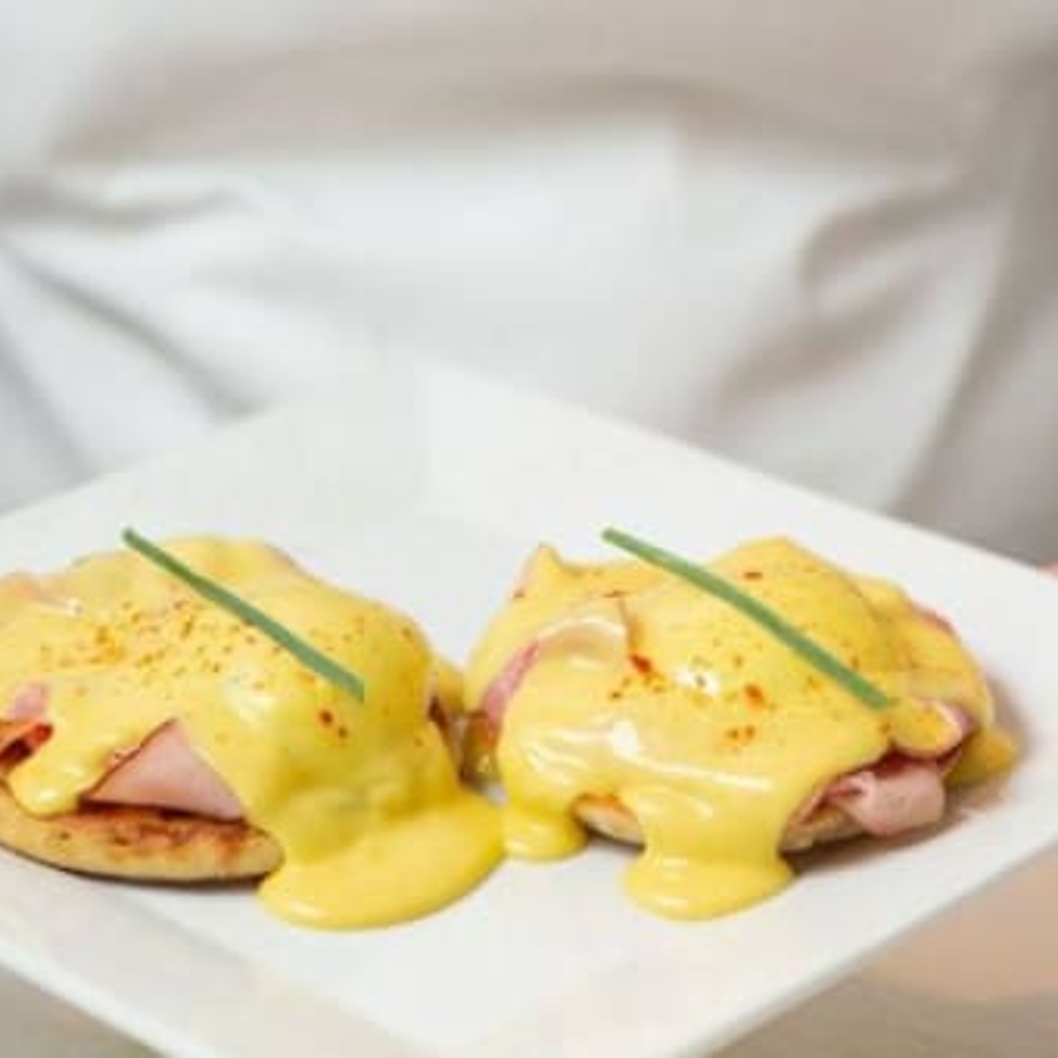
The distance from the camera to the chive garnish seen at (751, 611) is 0.862 meters.
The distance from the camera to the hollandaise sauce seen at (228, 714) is 0.858 meters.
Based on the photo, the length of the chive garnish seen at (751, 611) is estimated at 0.055 meters.
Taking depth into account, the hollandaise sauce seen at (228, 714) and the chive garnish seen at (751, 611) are 0.088 meters apart.
